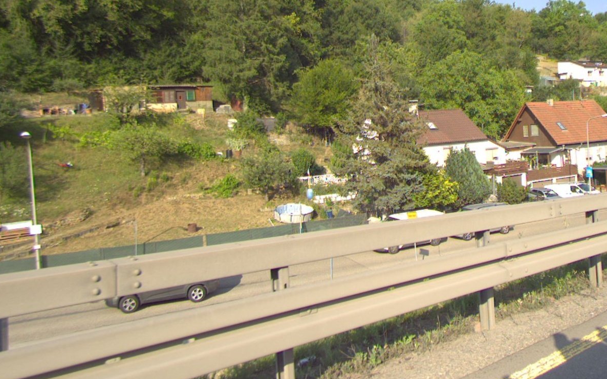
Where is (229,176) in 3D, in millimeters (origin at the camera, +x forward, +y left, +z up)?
(42622, 5918, 1090)

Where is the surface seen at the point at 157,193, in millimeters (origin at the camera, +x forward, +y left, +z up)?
(40873, 11062, -176)

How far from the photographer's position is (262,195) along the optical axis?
4223 centimetres

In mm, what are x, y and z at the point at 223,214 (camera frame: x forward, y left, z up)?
(39437, 5864, -1733)

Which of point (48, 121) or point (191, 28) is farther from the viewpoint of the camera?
point (191, 28)

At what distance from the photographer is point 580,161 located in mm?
50608

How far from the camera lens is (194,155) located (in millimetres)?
45875

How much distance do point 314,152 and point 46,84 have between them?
91.4 ft

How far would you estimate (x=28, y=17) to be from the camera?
181 feet

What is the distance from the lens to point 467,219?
31.7 meters

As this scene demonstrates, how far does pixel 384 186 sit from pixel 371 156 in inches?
103

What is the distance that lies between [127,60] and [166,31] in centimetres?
1474

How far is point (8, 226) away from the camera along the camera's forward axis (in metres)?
32.9

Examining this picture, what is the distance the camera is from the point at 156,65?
60.0 m

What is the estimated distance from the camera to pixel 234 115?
50610 mm

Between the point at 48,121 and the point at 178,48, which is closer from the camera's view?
the point at 48,121

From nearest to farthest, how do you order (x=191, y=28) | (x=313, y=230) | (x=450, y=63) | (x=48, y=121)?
(x=313, y=230)
(x=48, y=121)
(x=450, y=63)
(x=191, y=28)

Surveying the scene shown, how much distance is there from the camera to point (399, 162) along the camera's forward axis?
30.9 meters

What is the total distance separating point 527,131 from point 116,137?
135 ft

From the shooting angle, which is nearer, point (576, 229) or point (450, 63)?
point (576, 229)

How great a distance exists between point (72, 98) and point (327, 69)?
25254 mm

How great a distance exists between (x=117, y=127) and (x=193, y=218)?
1560 cm

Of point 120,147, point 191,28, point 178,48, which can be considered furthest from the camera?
point 191,28
